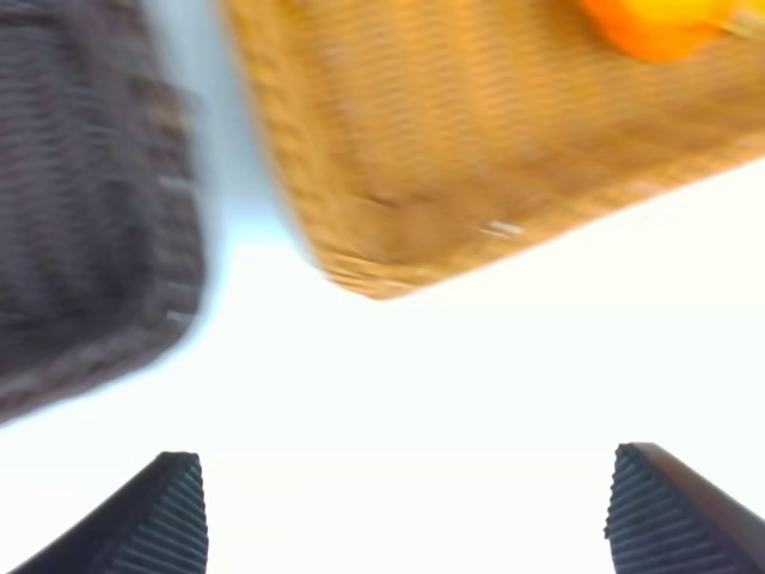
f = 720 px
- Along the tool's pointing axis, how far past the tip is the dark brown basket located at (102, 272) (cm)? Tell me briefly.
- Around 18.6 centimeters forward.
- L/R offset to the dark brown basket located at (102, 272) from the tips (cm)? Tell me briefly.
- Just about 12.4 centimeters to the left.
